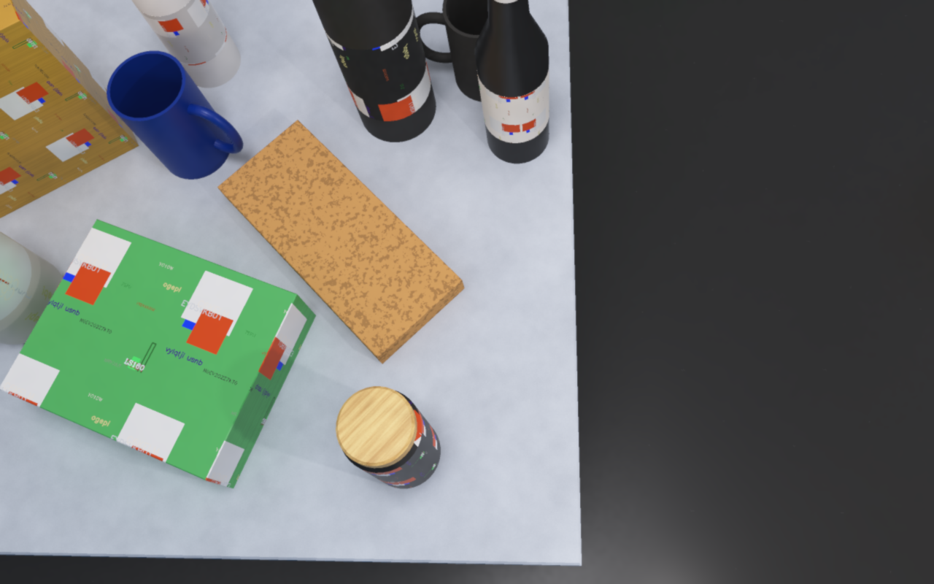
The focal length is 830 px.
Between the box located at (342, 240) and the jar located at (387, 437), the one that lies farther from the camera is the box.
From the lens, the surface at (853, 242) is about 141.2 cm away.
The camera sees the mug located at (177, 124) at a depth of 73.4 cm.
